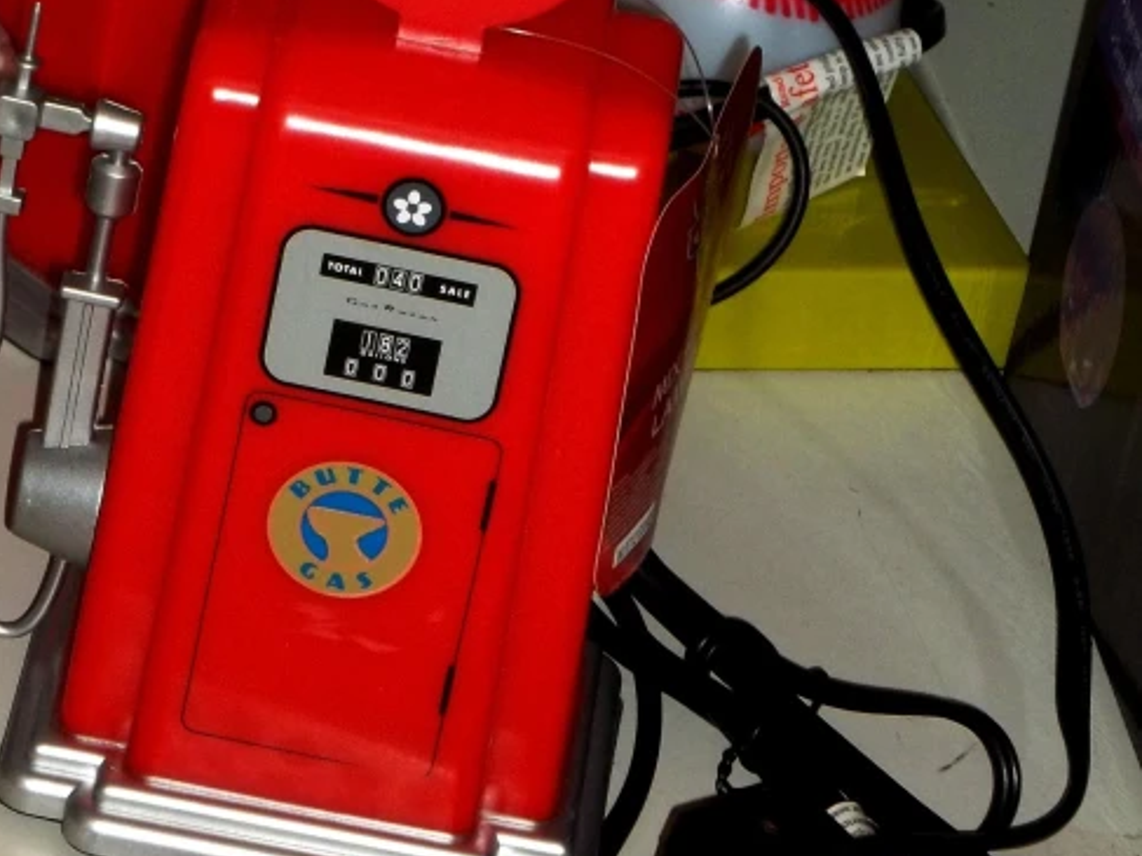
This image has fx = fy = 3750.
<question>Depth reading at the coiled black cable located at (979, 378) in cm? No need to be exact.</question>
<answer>87</answer>
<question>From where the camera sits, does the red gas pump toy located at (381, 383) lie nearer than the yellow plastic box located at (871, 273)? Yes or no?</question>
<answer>yes</answer>
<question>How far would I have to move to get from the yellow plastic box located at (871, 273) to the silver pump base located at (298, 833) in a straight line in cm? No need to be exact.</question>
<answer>23</answer>
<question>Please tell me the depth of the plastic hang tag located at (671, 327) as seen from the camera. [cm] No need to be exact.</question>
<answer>78</answer>
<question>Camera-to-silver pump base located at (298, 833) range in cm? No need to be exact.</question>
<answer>77</answer>
